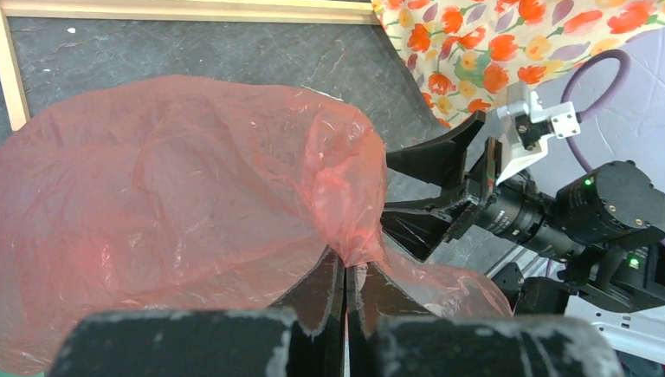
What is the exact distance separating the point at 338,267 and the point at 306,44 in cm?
52.0

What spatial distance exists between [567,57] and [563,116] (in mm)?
209

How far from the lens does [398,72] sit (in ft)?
2.090

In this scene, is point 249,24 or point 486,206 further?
point 249,24

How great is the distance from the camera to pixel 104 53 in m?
0.443

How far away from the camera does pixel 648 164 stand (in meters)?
0.612

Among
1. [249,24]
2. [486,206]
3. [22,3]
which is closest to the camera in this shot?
[486,206]

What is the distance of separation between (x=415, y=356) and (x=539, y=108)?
0.306 meters

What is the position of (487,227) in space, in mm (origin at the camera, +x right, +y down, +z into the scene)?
(142, 36, 336)

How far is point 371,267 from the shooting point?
105 millimetres

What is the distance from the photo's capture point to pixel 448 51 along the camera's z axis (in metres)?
0.525

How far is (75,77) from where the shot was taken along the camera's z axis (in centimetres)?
42.7

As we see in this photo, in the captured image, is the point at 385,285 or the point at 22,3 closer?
the point at 385,285

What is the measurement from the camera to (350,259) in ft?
0.364

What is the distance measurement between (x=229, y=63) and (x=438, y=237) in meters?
0.357

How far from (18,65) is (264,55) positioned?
270 mm

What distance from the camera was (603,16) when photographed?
379 millimetres

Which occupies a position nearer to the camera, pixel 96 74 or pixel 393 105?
pixel 96 74

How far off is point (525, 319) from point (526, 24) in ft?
1.669

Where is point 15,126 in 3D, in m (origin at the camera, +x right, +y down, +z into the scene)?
(-0.307, -0.059, 0.377)

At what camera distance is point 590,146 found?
675 mm

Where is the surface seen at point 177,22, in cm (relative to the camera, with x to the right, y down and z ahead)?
(-19.7, -21.1, 48.6)

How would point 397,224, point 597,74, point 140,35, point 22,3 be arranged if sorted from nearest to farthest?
1. point 397,224
2. point 22,3
3. point 140,35
4. point 597,74
